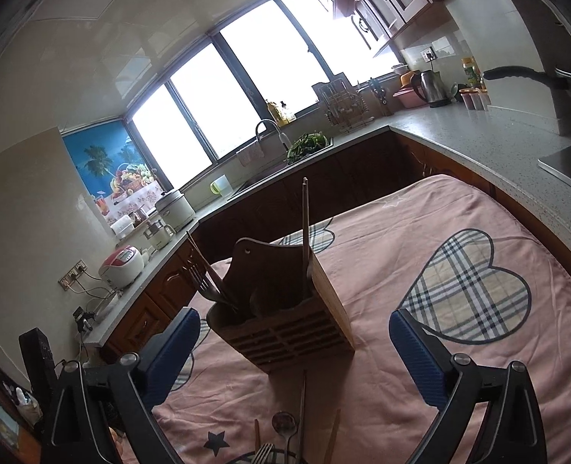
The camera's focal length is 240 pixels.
- spatial distance the spoon at pixel <283, 423> to the holder at pixel <287, 324>: 0.13 m.
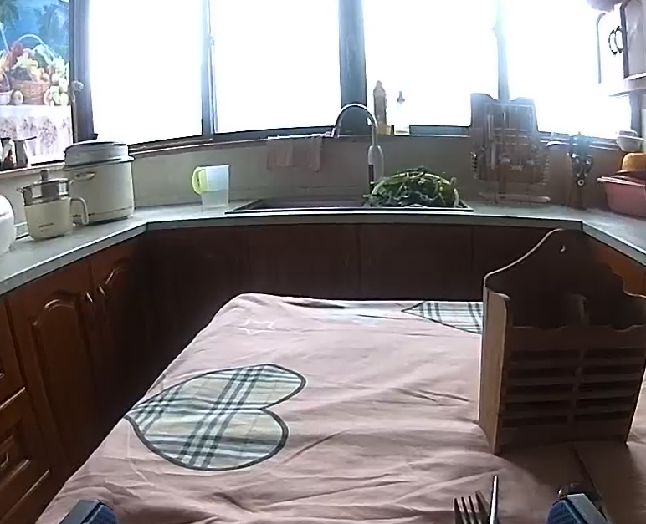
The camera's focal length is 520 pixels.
- spatial distance the surface at <355, 375> to the surface at <410, 68>: 1.95 m.
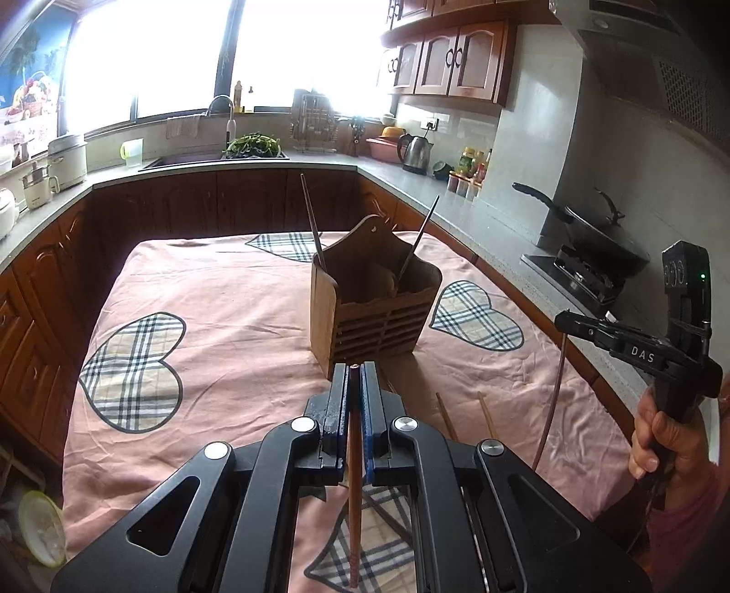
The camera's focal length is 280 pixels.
- spatial distance the surface at <383, 74> to the surface at <253, 154>: 1.05 m.
